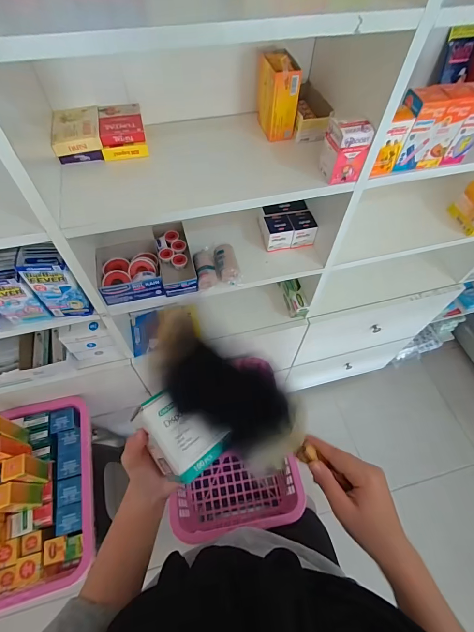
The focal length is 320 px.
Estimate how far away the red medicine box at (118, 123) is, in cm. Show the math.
Edge pixels: (98, 126), (143, 126)
Physical span: about 7.8 cm
Apparent span = 143 - 98 = 45 px
Distance = focal length * physical span / apparent span = 320 * 7.8 / 45 = 55.5 cm
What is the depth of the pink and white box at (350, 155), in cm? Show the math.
Edge pixels: (335, 117), (335, 184)
Physical span: about 10.7 cm
Apparent span = 184 - 117 = 67 px
Distance = focal length * physical span / apparent span = 320 * 10.7 / 67 = 51.1 cm
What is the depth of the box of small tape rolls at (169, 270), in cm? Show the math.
Edge pixels: (167, 224), (182, 294)
Physical span: about 15.7 cm
Apparent span = sqrt((182 - 167)^2 + (294 - 224)^2) = 72 px
Distance = focal length * physical span / apparent span = 320 * 15.7 / 72 = 69.8 cm
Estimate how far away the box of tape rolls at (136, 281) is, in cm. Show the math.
Edge pixels: (97, 278), (159, 266)
Physical span: about 13.0 cm
Apparent span = sqrt((159 - 97)^2 + (278 - 266)^2) = 63 px
Distance = focal length * physical span / apparent span = 320 * 13.0 / 63 = 66.0 cm
